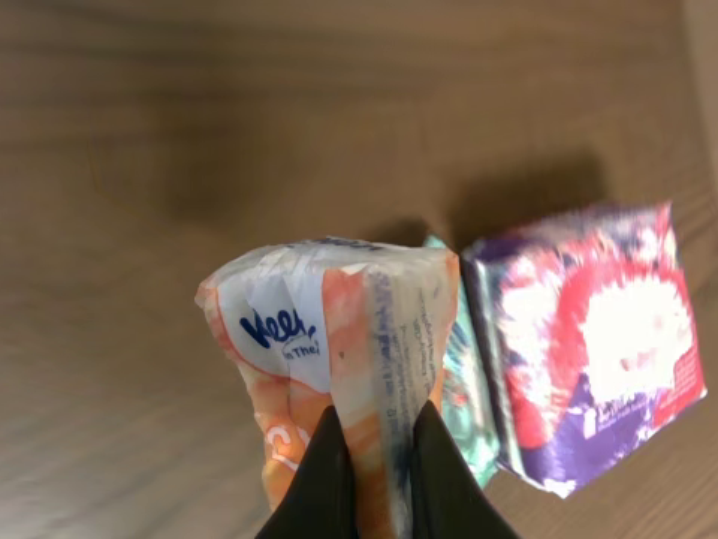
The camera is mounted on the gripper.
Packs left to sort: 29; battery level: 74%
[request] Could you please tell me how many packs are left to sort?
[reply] 29 packs
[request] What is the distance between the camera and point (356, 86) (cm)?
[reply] 23.7
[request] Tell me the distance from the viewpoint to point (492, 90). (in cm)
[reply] 27.9
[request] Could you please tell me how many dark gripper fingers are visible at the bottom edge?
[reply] Two
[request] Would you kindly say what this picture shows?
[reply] A gripper is at an orange-and-white soft pack, with a teal pack and a purple-and-red pack beside it on a brown surface.
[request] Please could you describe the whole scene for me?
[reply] Several colourful soft packs sit close together on a brown surface that looks like wood. An orange-and-white one is nearest the dark gripper fingers, with a teal one partly hidden behind it and a purple, red and white one to the right. Much of the background is blurred.
